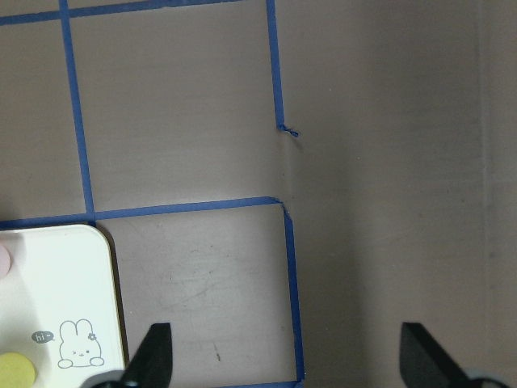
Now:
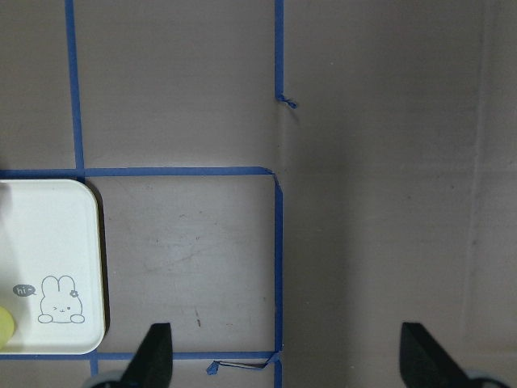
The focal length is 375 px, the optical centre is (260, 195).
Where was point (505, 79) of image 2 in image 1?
[505, 89]
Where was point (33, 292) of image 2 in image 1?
[52, 338]
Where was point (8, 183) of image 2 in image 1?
[21, 232]
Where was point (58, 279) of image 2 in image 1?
[75, 323]
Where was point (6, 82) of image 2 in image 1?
[13, 135]
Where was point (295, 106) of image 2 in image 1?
[297, 134]
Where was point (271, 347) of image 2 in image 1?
[293, 376]
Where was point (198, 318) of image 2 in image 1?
[217, 352]
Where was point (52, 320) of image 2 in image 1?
[72, 365]
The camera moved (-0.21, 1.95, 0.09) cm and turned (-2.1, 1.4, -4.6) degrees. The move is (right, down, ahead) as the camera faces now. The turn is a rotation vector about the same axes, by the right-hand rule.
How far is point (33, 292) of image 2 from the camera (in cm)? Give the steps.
Same point in image 1: (52, 338)
Lens distortion: small
Corrected for the turn = (52, 338) rotated by (2.1, -1.4, 4.6) degrees = (32, 307)
Disparity in y = 307 − 292 = 15 px
Pixels from centre = 307 − 195 = 112 px
Depth = (focal length × move down − pixels from centre × move ahead) ÷ disparity = (375 × 1.95 − 112 × 0.09) ÷ 15 = (731.25 − 10.08) ÷ 15 = 721.17 ÷ 15 = 48.1 cm
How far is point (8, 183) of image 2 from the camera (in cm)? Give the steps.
Same point in image 1: (21, 232)
Lens distortion: small
Corrected for the turn = (21, 232) rotated by (2.1, -1.4, 4.6) degrees = (7, 199)
Disparity in y = 199 − 183 = 16 px
Pixels from centre = 199 − 195 = 4 px
Depth = (focal length × move down − pixels from centre × move ahead) ÷ disparity = (375 × 1.95 − 4 × 0.09) ÷ 16 = (731.25 − 0.36) ÷ 16 = 730.89 ÷ 16 = 45.7 cm
